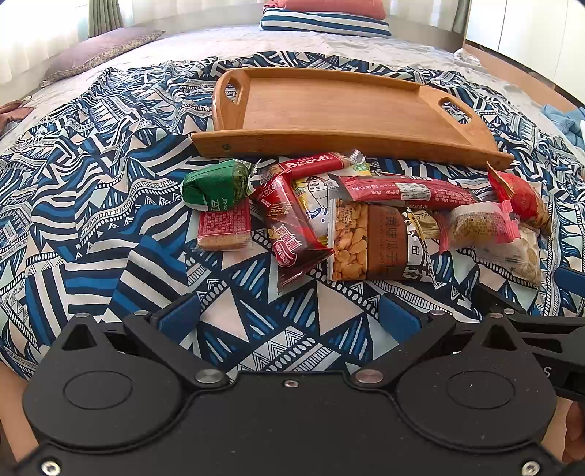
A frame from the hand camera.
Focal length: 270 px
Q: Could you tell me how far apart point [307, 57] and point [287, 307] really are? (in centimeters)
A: 51.6 centimeters
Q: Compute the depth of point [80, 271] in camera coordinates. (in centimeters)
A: 14.6 centimeters
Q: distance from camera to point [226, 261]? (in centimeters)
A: 16.0 centimeters
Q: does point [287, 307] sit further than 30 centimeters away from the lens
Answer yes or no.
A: no
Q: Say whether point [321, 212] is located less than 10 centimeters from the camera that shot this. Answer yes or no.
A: no
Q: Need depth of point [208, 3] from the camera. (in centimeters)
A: 113.3 centimeters
